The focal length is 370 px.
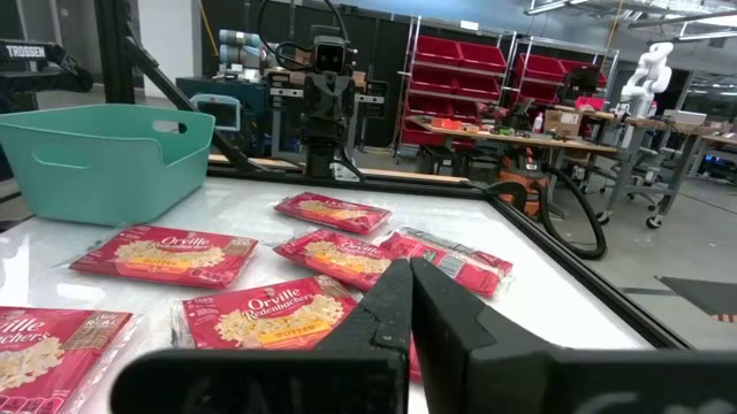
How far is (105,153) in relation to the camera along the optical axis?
1.373 ft

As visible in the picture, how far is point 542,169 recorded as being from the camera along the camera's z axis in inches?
124.35

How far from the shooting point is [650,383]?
3.5 centimetres

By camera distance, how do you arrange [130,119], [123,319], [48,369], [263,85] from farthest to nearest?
[263,85] > [130,119] > [123,319] > [48,369]

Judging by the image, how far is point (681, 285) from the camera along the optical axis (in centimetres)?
235.5

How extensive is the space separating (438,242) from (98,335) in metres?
0.395

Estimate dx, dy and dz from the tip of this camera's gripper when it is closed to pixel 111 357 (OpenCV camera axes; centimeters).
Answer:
(-20.4, 9.2, 16.6)

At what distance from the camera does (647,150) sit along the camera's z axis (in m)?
3.394

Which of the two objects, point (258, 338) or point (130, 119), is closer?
point (258, 338)

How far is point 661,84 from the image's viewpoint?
290.3 cm

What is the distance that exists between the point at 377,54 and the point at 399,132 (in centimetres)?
92.0

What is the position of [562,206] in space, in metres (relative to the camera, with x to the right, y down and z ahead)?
(1.843, -0.028, 3.540)

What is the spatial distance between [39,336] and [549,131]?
3.764 meters

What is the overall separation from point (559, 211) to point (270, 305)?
3.402 meters

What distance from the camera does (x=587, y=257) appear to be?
258.9 centimetres

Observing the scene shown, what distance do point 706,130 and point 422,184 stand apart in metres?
3.540

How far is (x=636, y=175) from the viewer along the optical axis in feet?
11.402

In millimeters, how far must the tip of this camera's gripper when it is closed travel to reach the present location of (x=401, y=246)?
391

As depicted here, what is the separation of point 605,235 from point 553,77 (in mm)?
2065

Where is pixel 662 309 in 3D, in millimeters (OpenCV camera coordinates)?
(1624, 559, 2039)

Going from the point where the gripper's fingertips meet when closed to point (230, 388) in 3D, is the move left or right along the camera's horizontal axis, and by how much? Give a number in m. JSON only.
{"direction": "left", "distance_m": 0.024}

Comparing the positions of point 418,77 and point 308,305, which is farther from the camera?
point 418,77

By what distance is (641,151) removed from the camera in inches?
130.86

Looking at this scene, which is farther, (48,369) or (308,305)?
(308,305)

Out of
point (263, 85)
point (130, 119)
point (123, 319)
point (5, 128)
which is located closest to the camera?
point (123, 319)

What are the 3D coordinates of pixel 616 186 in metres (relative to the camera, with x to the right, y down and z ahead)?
(2.210, -0.201, 3.301)

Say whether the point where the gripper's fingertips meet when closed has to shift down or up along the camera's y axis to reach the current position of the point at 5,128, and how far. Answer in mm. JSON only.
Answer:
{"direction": "up", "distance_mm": 107}
